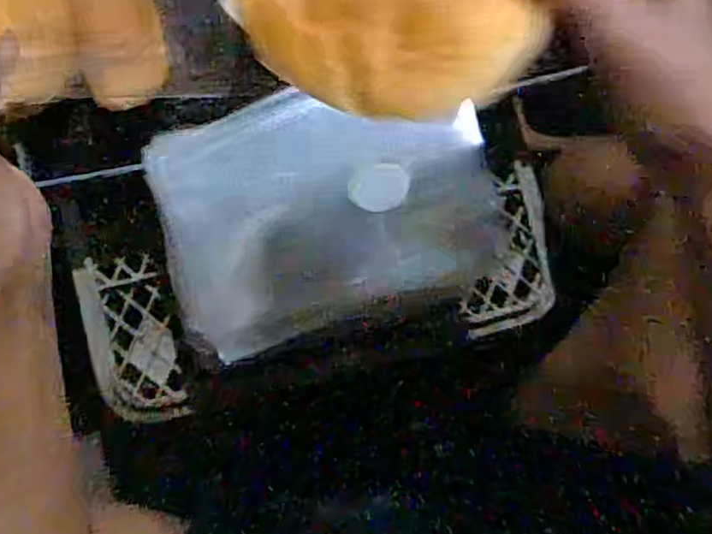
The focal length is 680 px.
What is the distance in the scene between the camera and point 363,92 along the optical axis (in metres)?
0.309

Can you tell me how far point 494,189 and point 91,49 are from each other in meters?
0.350

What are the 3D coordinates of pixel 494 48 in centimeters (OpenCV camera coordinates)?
(6.1, -9.8, 29.8)

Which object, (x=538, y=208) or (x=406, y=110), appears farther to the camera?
(x=538, y=208)

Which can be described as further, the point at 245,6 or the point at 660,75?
the point at 245,6

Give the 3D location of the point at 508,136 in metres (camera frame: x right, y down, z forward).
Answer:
(0.135, -0.117, 0.601)

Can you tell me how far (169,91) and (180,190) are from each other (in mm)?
85

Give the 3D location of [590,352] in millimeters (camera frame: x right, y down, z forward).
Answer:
(197, 70, 590)

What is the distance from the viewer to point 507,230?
0.602 m

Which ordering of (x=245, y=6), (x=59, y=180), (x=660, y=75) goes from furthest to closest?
(x=59, y=180)
(x=245, y=6)
(x=660, y=75)

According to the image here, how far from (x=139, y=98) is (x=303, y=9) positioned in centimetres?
23.2

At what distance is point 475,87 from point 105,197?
35.4 cm

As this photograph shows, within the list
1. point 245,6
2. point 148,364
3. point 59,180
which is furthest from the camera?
point 148,364

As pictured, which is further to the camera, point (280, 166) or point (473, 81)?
point (280, 166)

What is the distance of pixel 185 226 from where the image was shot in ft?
1.586

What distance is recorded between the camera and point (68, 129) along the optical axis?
492mm

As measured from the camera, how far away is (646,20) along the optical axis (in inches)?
10.94

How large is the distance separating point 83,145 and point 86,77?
0.176 ft

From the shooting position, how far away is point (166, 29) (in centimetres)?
50.4

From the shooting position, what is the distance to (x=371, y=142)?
0.498 m

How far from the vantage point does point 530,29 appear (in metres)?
0.293

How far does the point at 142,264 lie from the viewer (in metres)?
0.558

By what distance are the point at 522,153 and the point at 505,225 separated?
0.065 meters
